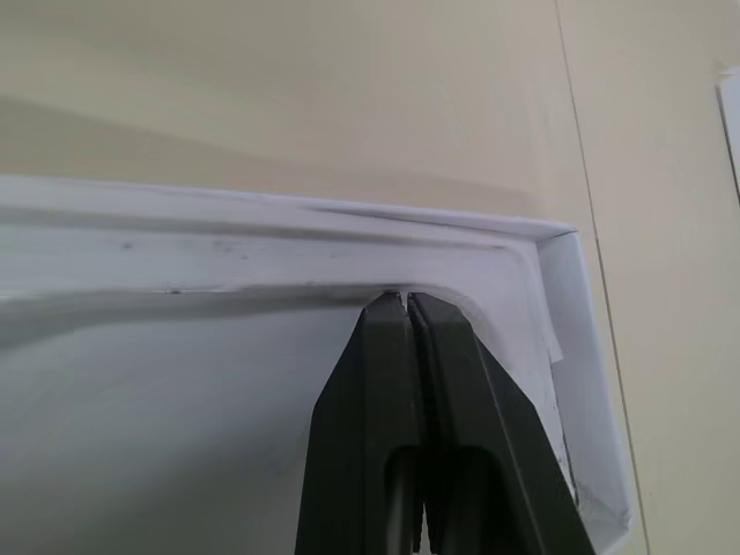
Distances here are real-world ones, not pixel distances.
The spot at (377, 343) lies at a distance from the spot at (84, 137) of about 6.2 centimeters.
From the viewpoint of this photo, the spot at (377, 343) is 7.1 centimeters away.
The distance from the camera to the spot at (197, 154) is 8.7 centimeters.
